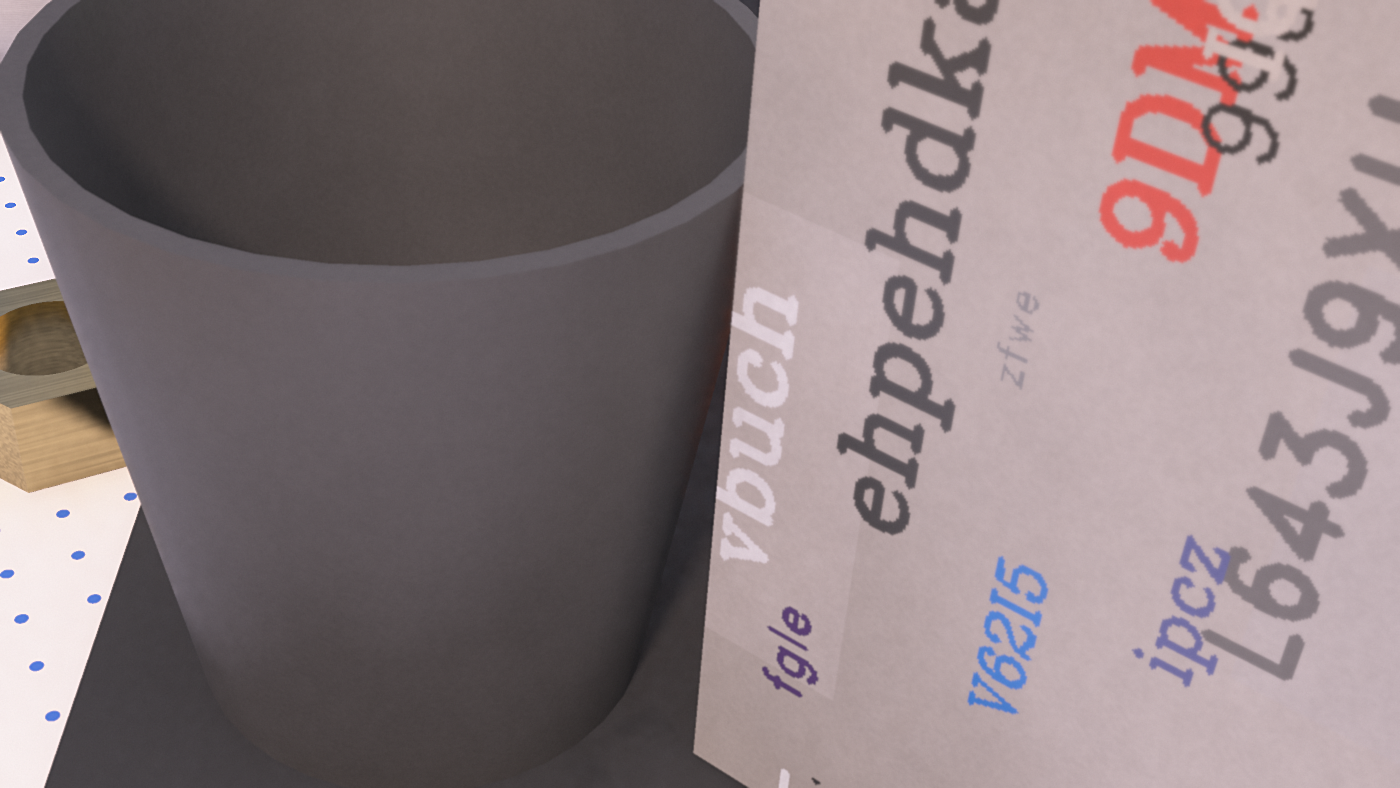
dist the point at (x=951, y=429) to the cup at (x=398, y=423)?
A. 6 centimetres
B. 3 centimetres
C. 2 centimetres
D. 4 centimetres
A. 6 centimetres
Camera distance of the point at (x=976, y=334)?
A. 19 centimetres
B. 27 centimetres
A. 19 centimetres
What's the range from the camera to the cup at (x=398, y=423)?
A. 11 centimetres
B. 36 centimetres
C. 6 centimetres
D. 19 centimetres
D. 19 centimetres
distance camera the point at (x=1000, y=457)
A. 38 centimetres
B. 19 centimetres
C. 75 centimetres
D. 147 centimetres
B. 19 centimetres
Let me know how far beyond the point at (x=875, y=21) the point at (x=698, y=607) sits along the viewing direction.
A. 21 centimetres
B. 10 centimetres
B. 10 centimetres
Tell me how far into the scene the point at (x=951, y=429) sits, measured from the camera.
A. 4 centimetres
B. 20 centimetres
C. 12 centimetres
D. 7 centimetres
B. 20 centimetres
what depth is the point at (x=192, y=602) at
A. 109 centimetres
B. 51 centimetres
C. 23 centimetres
C. 23 centimetres
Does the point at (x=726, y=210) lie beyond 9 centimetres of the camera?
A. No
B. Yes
B. Yes
